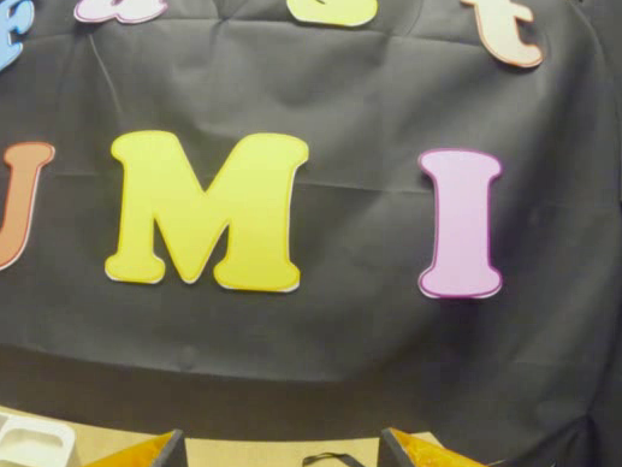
Less than 90 cm between the lens and pixel (94,197)? yes
Less than 48 cm between the lens and pixel (298,117)? no
Less than 120 cm between the lens and pixel (189,231)? yes
Less than 130 cm between the lens and pixel (175,244)? yes
Less than 30 cm between the lens and pixel (173,200)? no
Less than 45 cm between the lens and pixel (39,321)? no
Pixel (489,108) is how far from the camera, in centimeters? 75.6 cm
